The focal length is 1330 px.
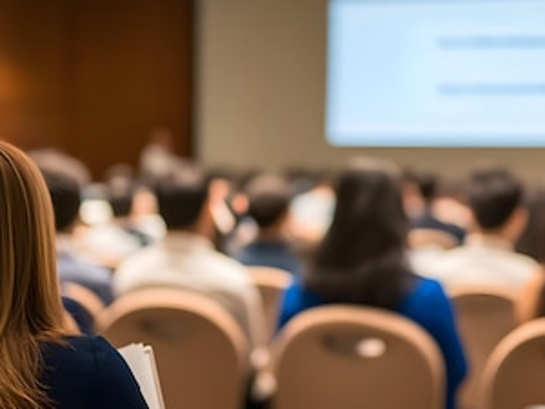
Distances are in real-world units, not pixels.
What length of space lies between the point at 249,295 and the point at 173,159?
35.0ft

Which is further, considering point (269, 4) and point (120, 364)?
point (269, 4)

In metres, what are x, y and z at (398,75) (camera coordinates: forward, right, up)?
(13.85, 1.32, 1.35)

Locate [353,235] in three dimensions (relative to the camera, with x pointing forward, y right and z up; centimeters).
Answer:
(415, 25, -10)

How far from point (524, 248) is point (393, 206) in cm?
237

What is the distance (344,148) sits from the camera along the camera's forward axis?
14.6 meters

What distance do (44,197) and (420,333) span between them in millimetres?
1794

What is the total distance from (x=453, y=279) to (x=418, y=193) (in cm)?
447

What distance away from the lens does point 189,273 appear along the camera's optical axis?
4.69 m

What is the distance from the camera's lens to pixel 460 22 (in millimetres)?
13536

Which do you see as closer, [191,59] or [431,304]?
[431,304]

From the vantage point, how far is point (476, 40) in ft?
44.1

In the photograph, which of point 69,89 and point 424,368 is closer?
point 424,368

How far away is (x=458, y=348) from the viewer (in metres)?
4.02

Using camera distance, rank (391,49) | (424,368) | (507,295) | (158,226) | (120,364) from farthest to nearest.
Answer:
(391,49) → (158,226) → (507,295) → (424,368) → (120,364)

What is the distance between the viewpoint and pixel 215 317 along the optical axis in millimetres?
3773

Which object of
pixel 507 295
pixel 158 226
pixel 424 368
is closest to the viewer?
pixel 424 368

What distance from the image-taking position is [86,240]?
653 cm

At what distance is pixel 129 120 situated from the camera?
16426mm

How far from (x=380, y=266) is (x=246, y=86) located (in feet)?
37.1

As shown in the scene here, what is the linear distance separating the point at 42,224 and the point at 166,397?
6.68ft

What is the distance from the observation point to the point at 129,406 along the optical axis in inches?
79.0

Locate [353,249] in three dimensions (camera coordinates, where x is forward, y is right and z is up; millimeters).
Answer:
(4130, 252, -141)
